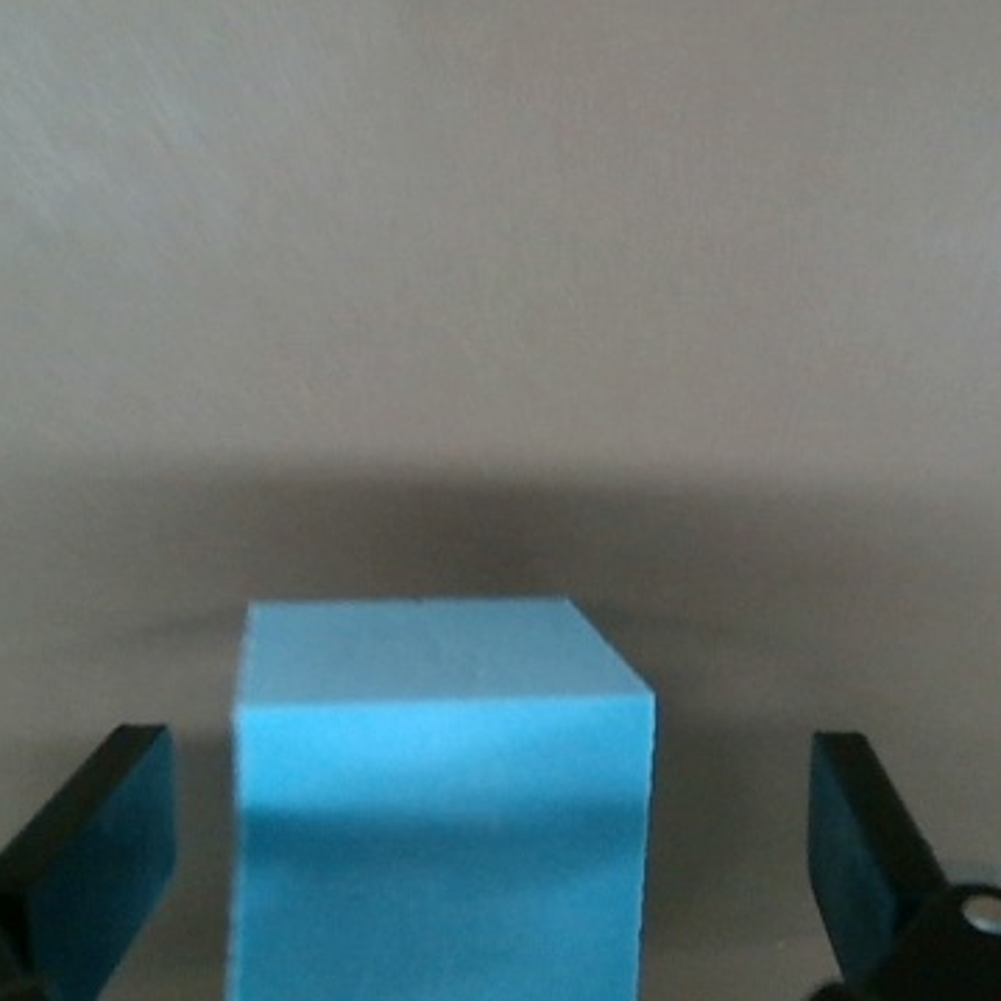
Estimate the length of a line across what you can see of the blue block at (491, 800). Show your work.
True size ≈ 6.0 cm
Opposite edges: (238, 800), (648, 800)
Size in the image = 648 − 238 = 410 px
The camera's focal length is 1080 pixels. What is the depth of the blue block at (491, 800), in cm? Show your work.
Distance from the camera = focal length × true size ÷ size in the image = 1080 × 6.0 ÷ 410 = 15.8 cm
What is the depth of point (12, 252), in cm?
18.6
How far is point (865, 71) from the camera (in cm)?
22.4
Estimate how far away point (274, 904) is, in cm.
15.0
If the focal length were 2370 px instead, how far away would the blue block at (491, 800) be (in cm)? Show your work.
Distance from the camera = focal length × true size ÷ size in the image = 2370 × 6.0 ÷ 410 = 34.7 cm
